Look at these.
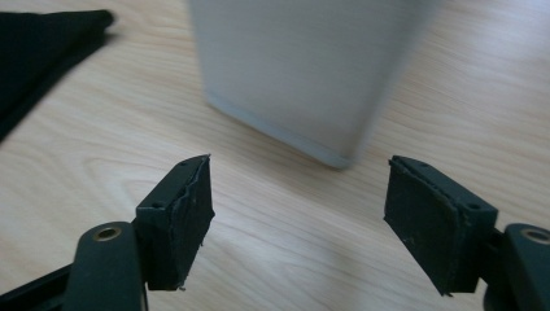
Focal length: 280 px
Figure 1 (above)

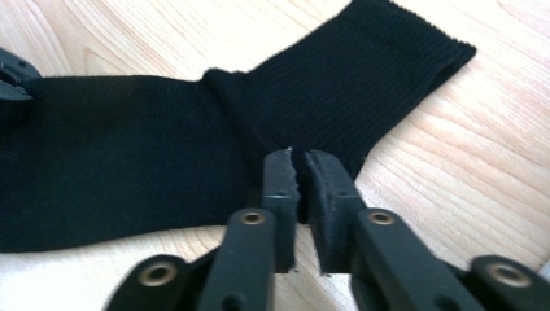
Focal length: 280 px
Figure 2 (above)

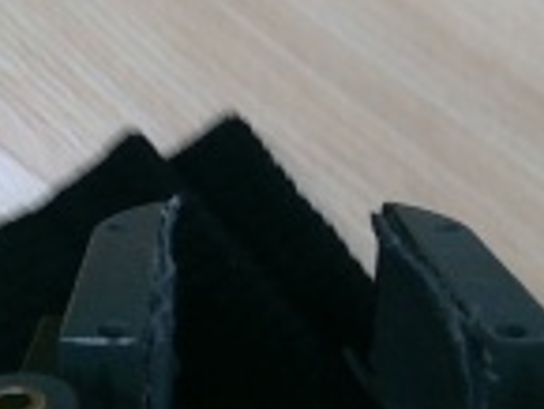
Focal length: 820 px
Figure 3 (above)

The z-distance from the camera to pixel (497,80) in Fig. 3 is 160 millimeters.
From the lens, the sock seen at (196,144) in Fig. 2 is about 133 millimeters away.
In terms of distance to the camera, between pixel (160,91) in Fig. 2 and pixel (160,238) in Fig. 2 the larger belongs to pixel (160,91) in Fig. 2.
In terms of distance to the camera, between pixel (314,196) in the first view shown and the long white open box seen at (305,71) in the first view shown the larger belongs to pixel (314,196) in the first view shown.
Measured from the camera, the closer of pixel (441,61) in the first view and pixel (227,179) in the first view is pixel (227,179) in the first view.
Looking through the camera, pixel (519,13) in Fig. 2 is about 182 millimeters away.
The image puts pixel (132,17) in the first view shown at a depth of 227 millimeters.
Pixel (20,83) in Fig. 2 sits 114 millimeters from the camera.
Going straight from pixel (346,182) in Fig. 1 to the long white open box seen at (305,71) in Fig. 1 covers 61 millimeters.
